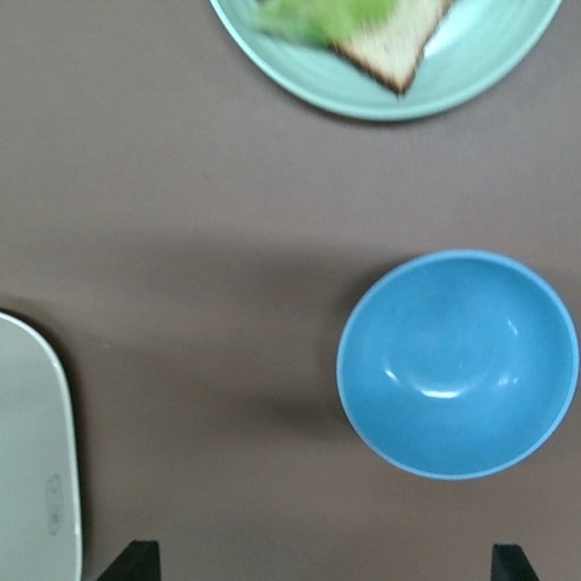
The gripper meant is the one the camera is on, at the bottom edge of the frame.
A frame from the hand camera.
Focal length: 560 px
<question>What is the full left/right, up/down, forward/back move of the jaws toward the blue bowl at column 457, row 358? (in inches)</question>
<answer>right by 2.7; up by 1.4; forward by 7.8</answer>
<question>What's the remaining forward stroke to the green plate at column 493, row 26? (in inches) Digits only.</question>
<answer>6.3</answer>
<question>What vertical jog, in the end effector's frame, puts the fingertips in line with the green plate? (in inches)</question>
<answer>up by 8.7</answer>
<question>Before grasping the green plate, should you move the gripper right? Yes or no?</question>
<answer>yes</answer>
